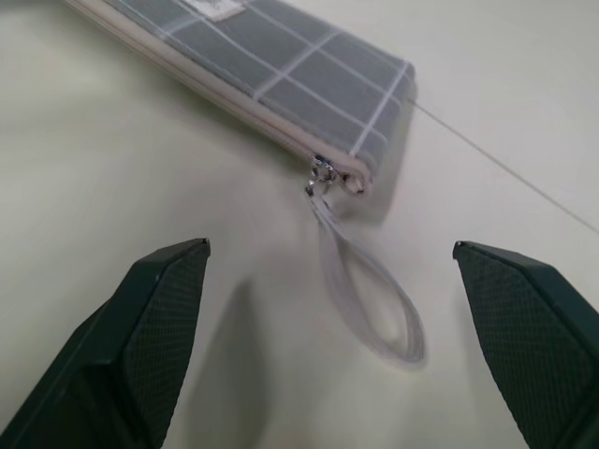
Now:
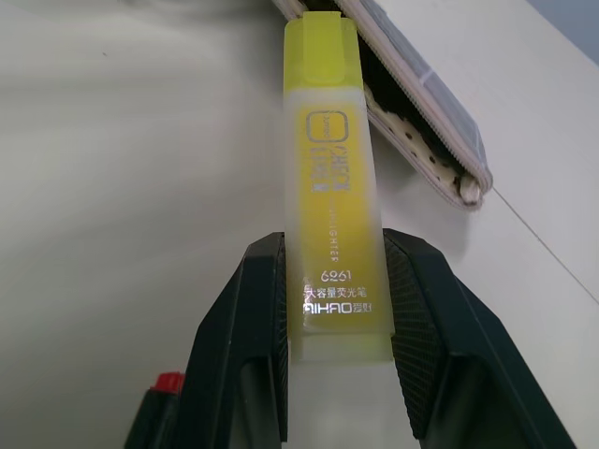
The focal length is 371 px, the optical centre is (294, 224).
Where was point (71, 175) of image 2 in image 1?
out of view
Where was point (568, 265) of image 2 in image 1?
[560, 188]
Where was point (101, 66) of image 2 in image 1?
out of view
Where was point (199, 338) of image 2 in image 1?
on the gripper
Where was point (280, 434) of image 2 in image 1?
on the gripper
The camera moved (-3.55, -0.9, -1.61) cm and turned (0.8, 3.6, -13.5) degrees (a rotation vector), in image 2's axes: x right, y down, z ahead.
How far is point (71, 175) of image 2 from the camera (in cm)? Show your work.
Match in image 1: out of view, so can't triangulate
Depth ≈ 12.7 cm
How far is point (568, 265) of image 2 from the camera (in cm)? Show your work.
Match in image 1: (560, 188)
Lens distortion: small
With the camera's turn undone = (560, 188) rotated by (-0.8, -3.6, 13.5) degrees = (527, 252)
Parallax in x = 527 - 568 = -41 px
Pixels from centre = 527 - 294 = 233 px
Depth = (focal length · move right - pixels from centre · move ahead) / parallax = (371 · (-3.55) - 233 · (-1.61)) / (-41) = (-1317.05 - (-375.13)) / (-41) = -941.92 / (-41) = 23.0 cm
